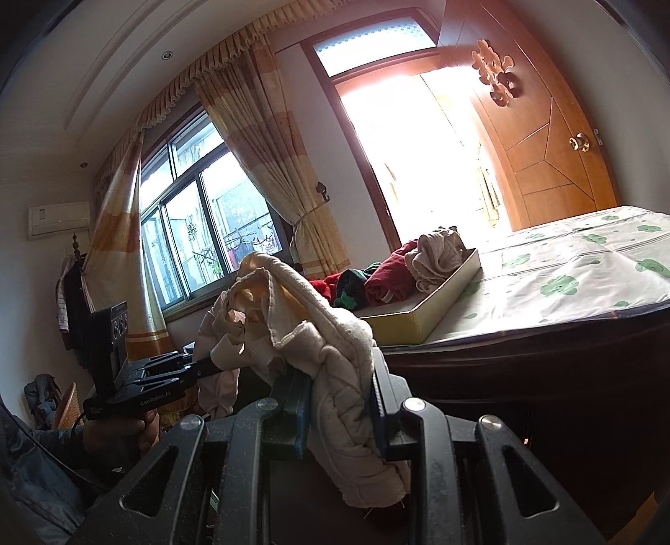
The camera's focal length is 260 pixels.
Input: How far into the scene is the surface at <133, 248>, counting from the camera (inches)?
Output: 62.1 inches.
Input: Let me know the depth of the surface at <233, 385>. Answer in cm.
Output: 25.0 centimetres.
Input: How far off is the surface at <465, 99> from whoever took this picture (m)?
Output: 1.097 metres.
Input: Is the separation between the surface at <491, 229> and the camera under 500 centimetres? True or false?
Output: True.
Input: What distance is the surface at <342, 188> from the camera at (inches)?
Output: 53.6 inches.
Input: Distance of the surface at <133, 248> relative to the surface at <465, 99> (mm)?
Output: 2600 millimetres.
